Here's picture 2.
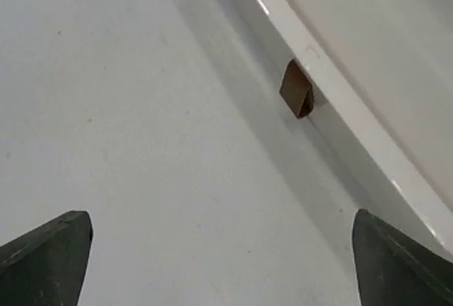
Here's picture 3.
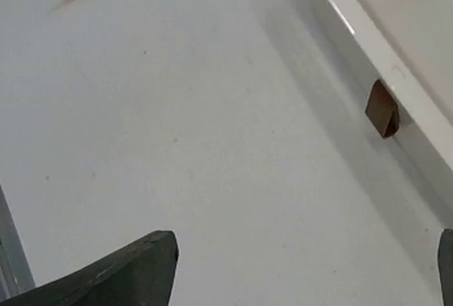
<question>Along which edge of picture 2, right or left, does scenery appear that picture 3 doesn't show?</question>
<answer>right</answer>
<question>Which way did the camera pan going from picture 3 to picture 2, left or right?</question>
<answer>right</answer>
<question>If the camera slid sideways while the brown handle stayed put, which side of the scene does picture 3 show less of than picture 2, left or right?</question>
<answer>right</answer>
